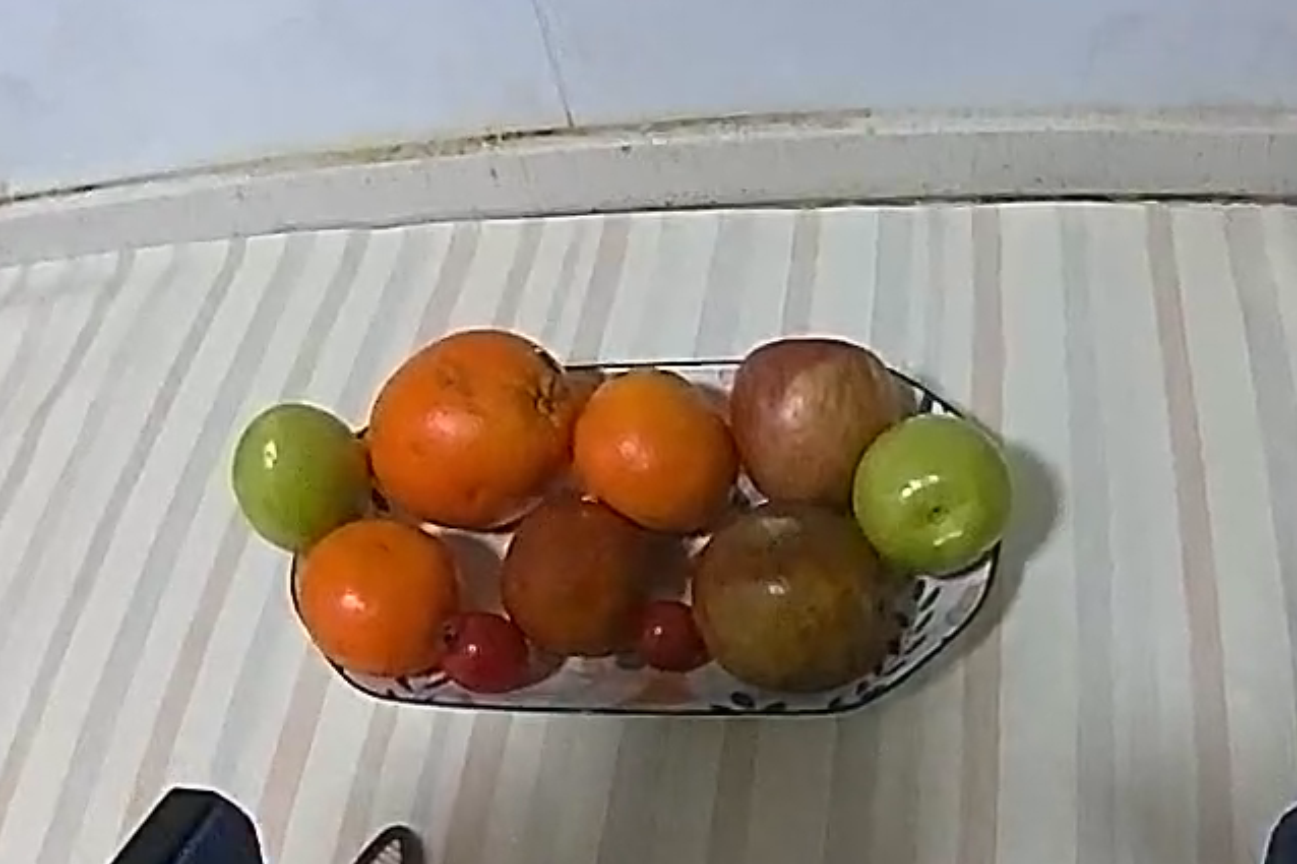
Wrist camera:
Which side of the image should the plate at x=942, y=612 move toward to become horizontally centred?
=> Left
Is the gripper opening of 3.7 inches wide enough to fit around the green apple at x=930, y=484?
=> Yes
Toward the plate at x=942, y=612, how far does the green apple at x=930, y=484 need to go in each camera direction: left/right, up/down, forward/back? Use inches. A rough figure will do.
=> Right by 0 inches; down by 2 inches; forward by 1 inch
